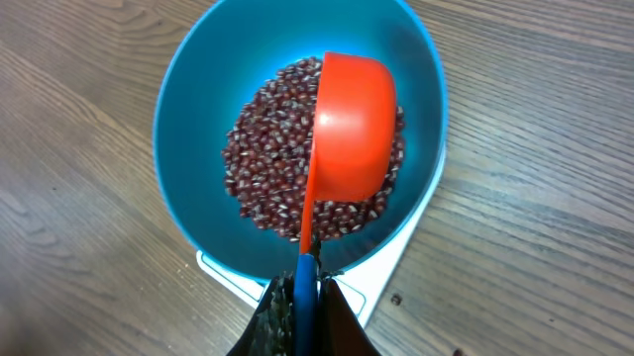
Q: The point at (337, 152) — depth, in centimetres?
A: 11.4 centimetres.
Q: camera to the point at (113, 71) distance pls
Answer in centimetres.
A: 36.4 centimetres.
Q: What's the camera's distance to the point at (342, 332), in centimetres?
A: 6.3 centimetres.
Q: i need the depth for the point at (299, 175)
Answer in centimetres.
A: 21.0 centimetres.
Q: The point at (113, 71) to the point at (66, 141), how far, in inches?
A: 4.2 inches.
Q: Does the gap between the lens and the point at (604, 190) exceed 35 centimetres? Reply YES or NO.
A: NO.
